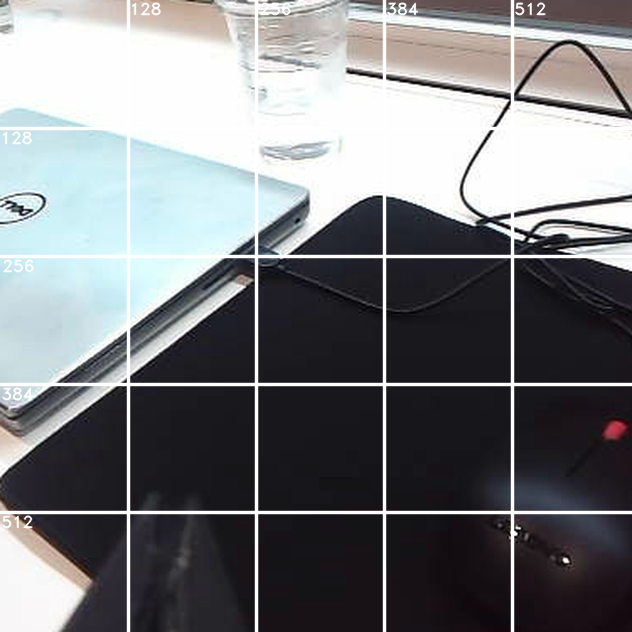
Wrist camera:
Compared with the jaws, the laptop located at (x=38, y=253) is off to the left.
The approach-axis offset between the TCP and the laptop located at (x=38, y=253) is three hundred five millimetres.
